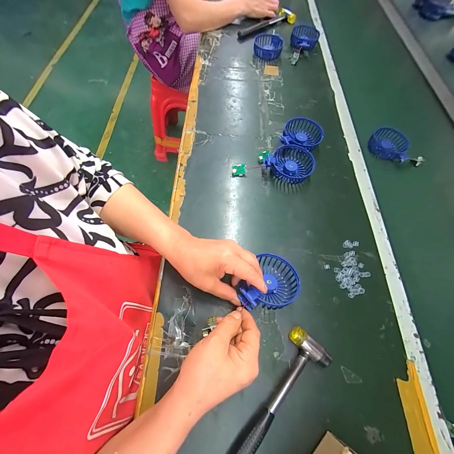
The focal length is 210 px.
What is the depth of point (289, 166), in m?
0.441
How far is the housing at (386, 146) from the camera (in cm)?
53.9
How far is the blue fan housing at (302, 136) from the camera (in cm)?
49.0
